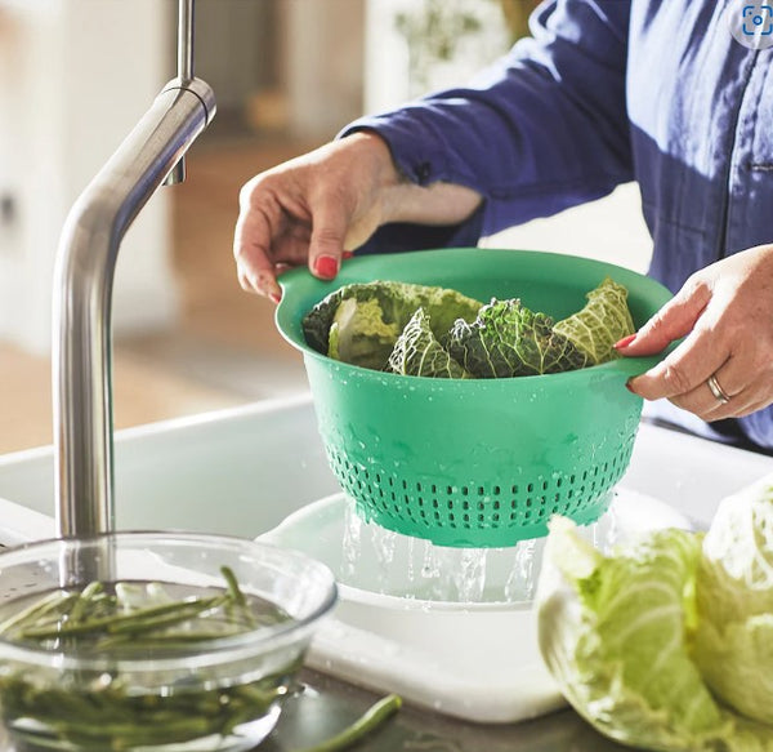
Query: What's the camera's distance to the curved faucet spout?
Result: About 1.20 metres.
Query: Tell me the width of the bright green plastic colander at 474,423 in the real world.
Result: About 0.22 metres.
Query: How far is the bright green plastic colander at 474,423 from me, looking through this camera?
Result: About 1.36 metres.
